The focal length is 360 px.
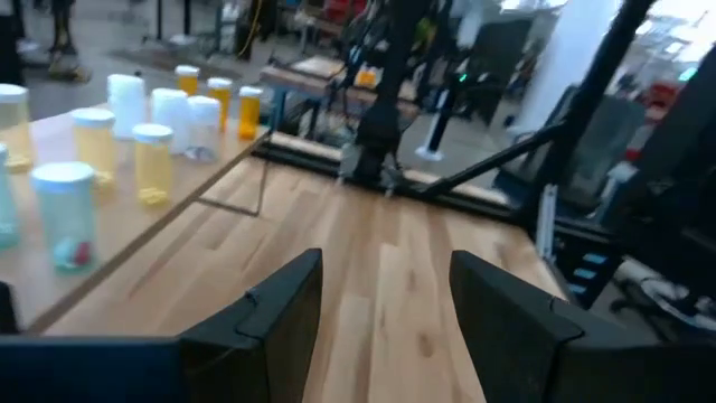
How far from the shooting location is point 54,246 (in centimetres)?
20.9

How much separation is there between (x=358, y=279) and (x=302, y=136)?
2306mm

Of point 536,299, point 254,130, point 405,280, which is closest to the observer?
point 536,299

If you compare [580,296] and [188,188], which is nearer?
[188,188]

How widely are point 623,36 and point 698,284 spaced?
229.7 cm

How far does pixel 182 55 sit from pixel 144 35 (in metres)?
0.865

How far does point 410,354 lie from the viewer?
1.359 ft

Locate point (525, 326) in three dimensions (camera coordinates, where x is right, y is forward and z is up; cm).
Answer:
(3.1, 6.7, -2.3)

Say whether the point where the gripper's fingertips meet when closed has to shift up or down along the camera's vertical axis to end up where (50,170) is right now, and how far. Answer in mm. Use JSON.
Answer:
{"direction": "up", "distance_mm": 39}

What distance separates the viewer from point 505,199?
873 mm

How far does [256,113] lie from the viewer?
465 mm

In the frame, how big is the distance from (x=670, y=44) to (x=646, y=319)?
124.12 inches

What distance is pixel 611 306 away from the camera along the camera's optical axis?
2.208m

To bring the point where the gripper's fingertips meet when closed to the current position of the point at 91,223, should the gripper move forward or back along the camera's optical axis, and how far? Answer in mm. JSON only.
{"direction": "forward", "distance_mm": 112}

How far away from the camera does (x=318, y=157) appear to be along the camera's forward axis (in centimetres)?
83.1

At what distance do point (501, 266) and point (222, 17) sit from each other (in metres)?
6.019

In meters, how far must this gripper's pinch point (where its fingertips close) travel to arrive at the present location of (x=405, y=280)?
0.436

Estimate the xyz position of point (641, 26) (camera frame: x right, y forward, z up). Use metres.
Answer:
(0.470, 0.599, 0.298)

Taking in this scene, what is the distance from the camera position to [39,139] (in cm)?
33.7

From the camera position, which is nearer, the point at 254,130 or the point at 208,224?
the point at 254,130

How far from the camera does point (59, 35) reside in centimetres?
356.3

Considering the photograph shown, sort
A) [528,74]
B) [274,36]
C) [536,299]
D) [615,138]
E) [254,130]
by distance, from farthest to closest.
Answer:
[274,36], [528,74], [615,138], [254,130], [536,299]

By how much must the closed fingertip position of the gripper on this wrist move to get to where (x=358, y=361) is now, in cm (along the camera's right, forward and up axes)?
(-1.2, 28.0, -15.0)

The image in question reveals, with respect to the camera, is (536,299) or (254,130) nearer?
(536,299)

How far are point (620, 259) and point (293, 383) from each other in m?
0.938

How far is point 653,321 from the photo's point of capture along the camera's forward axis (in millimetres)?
2131

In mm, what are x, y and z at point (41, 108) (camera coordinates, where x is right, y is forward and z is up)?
(-2288, 2576, 693)
